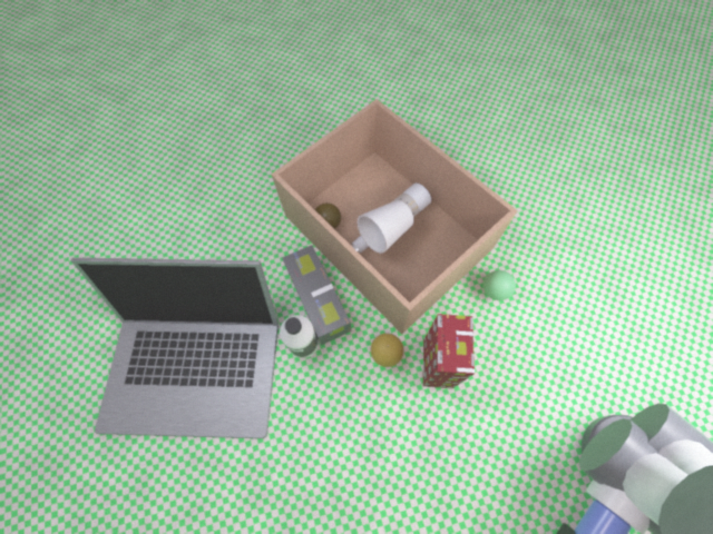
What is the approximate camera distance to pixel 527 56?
3.979 ft

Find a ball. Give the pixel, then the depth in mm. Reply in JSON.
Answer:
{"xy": [330, 214], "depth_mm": 934}

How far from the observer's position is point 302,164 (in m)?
0.889

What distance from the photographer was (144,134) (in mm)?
1121

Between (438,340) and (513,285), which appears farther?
(513,285)

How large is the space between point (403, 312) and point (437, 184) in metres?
0.344

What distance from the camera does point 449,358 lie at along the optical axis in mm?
682

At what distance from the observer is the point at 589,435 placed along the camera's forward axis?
77.4 centimetres

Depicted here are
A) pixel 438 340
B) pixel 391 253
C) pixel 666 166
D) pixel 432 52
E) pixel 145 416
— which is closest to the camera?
pixel 438 340

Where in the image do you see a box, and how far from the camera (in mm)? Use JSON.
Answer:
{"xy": [316, 295], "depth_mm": 854}

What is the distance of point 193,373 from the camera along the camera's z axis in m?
0.851

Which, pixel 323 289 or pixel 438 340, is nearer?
pixel 438 340

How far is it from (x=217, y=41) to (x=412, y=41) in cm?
59.1

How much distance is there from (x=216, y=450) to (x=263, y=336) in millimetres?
233

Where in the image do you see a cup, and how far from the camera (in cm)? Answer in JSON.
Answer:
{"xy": [388, 221], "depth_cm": 84.1}

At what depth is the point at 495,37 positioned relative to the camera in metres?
1.247

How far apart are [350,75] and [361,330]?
2.478 ft

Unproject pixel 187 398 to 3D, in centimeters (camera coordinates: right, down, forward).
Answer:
(-33.8, 26.5, 83.2)

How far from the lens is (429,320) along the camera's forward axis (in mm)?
899

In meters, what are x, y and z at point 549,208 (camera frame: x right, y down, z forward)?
(0.469, -0.142, 1.006)
